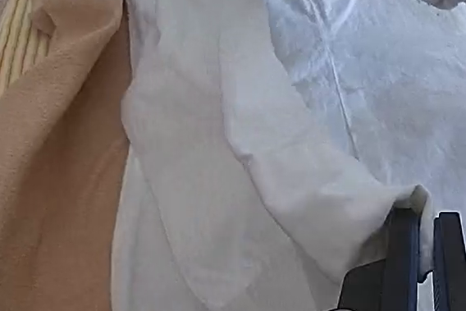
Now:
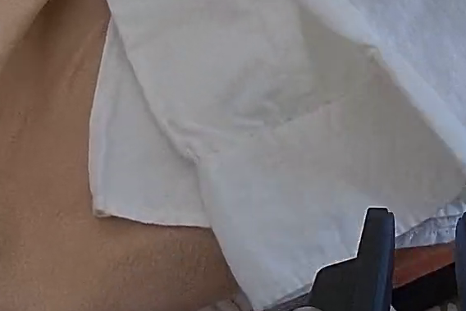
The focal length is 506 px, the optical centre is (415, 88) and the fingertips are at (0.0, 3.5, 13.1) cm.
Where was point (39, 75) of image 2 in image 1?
[59, 184]
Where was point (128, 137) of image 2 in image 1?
[151, 269]
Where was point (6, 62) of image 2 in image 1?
[24, 169]
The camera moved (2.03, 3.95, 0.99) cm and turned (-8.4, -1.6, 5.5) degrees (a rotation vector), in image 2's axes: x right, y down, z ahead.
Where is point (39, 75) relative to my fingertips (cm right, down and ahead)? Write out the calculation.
Match in image 1: (59, 184)
Lens distortion: too large to triangulate
Estimated depth ≈ 20.2 cm
Right of the camera ≈ -18.8 cm
Down from the camera ≈ -0.6 cm
Offset = (right, down, depth) - fingertips = (-18.8, -0.6, 20.2) - (0.0, 3.5, 13.1) = (-18.8, -4.1, 7.1) cm
Would closing now pinch that exact spot? no
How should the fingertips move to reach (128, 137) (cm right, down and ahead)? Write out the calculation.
Match in image 1: (151, 269)
Lens distortion: too large to triangulate
Estimated depth ≈ 19.0 cm
Right of the camera ≈ -12.2 cm
Down from the camera ≈ 2.1 cm
Offset = (right, down, depth) - fingertips = (-12.2, 2.1, 19.0) - (0.0, 3.5, 13.1) = (-12.2, -1.4, 5.9) cm
Would closing now pinch that exact spot? no
